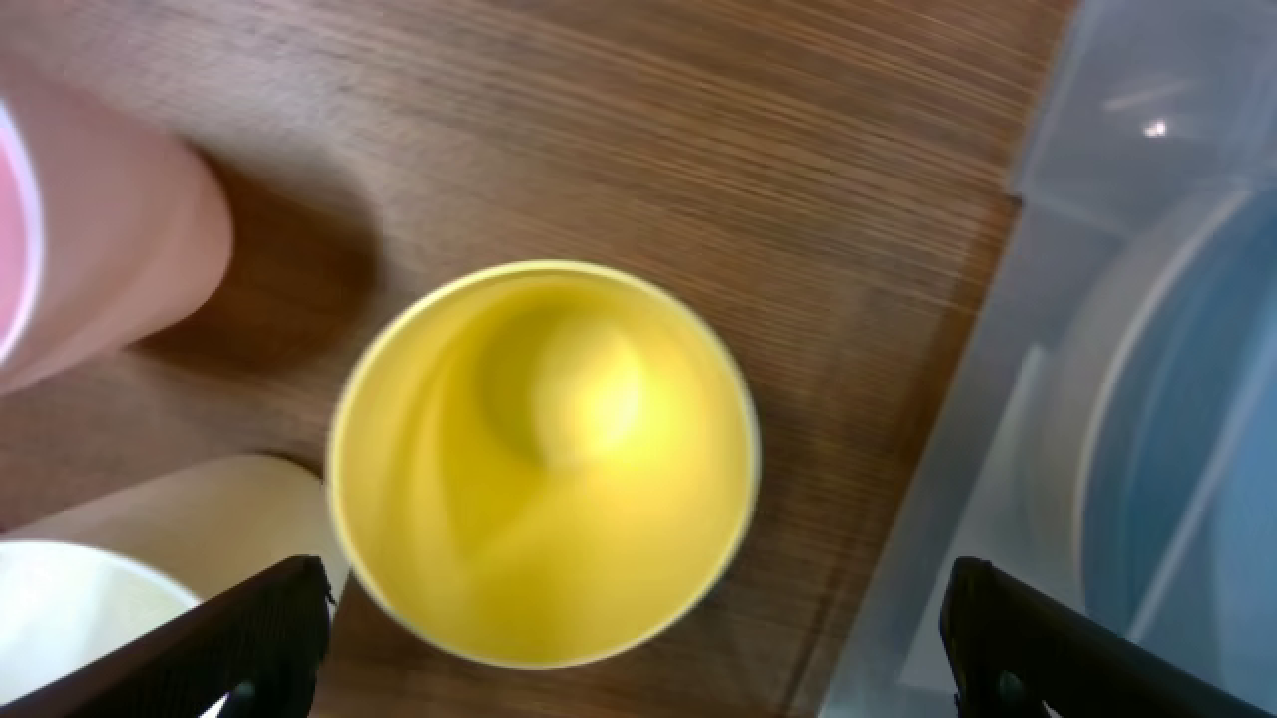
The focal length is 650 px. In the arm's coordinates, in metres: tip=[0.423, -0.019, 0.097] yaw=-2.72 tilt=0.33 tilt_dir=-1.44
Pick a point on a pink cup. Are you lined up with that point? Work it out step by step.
Pink cup: at (112, 206)
Spot straight below the gripper: (602, 421)
Error right in the image ≈ -0.095 m
Error up in the image ≈ 0.057 m
Image right, in the arm's axes = (cos(yaw), sin(yaw)) = (cos(-2.72), sin(-2.72)) = (-0.912, -0.409)
Image up, in the arm's axes = (-sin(yaw), cos(yaw)) = (0.409, -0.912)
Move = error right * image right + error up * image up = -0.095 * (-0.912, -0.409) + 0.057 * (0.409, -0.912) = (0.110, -0.013) m
New position = tip + move = (0.423, -0.019) + (0.110, -0.013) = (0.533, -0.032) m
Distance to move = sqrt(0.110^2 + (-0.013)^2) = 0.111 m
Lined up (within 0.02 m)? 0.111 >= 0.02, so no
